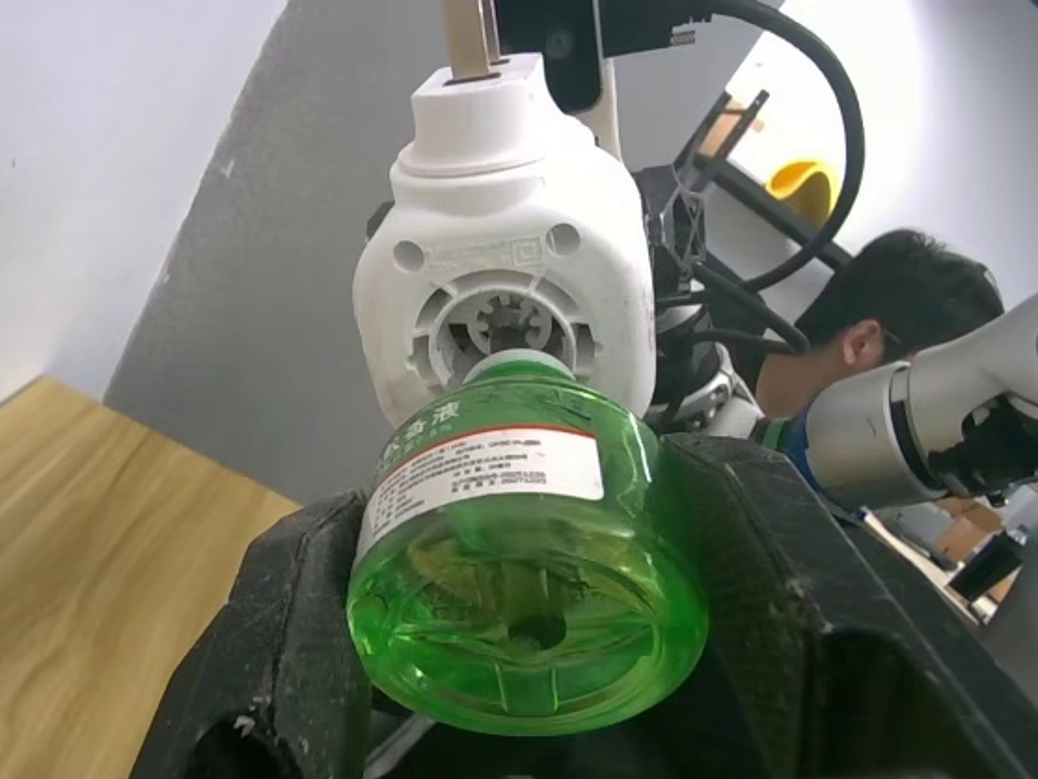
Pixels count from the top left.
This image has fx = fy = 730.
The small translucent green plastic bottle is roughly 3.6cm across.
